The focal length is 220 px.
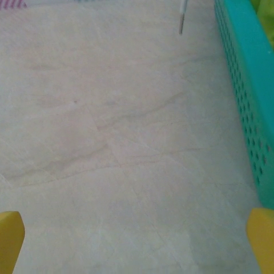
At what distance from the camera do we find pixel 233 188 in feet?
0.554

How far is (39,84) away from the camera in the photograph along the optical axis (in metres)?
0.259

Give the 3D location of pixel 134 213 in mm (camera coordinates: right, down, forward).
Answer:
(-2, 56, 162)

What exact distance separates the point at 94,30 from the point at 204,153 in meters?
0.246

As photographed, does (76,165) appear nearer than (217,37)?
Yes

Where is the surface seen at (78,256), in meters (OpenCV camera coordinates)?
(-0.039, 0.080, 0.148)

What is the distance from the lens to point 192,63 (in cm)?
26.0

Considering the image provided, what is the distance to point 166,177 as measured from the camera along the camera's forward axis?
178 millimetres

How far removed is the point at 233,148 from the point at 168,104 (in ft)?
0.244

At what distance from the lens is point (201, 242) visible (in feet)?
0.486

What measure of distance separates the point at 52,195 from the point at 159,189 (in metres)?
0.085

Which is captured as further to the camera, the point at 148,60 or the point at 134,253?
the point at 148,60

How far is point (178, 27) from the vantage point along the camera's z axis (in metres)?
0.309

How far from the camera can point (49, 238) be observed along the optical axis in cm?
15.6

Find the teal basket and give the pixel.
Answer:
[247, 85]

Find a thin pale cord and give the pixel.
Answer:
[181,19]

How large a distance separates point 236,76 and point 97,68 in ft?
0.507

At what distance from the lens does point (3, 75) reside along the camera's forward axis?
275 millimetres

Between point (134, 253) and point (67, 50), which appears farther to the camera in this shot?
point (67, 50)
